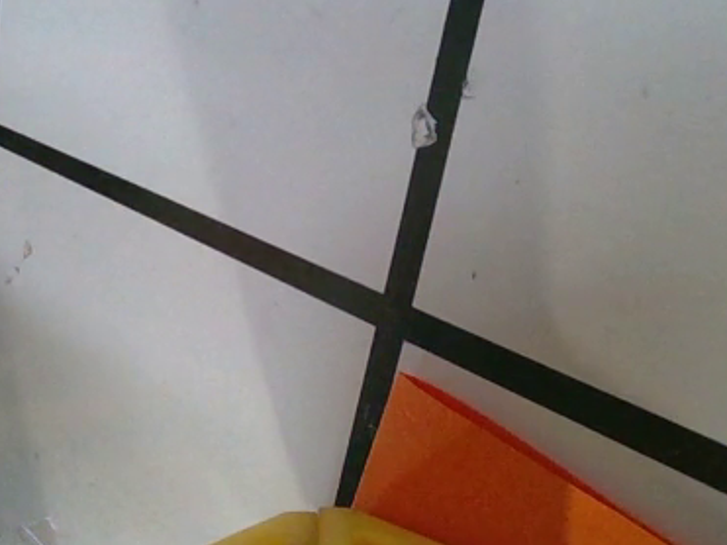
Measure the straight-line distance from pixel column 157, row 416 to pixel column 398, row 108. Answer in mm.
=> The vector from pixel column 157, row 416 to pixel column 398, row 108 has a length of 62 mm.
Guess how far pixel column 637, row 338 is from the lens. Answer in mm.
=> Measured from the camera, pixel column 637, row 338 is 71 mm away.
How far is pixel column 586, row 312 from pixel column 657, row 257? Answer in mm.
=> distance from pixel column 586, row 312 to pixel column 657, row 257 is roughly 8 mm
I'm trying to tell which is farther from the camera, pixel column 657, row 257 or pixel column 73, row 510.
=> Comparing how far pixel column 657, row 257 and pixel column 73, row 510 are from the camera, the farther is pixel column 73, row 510.
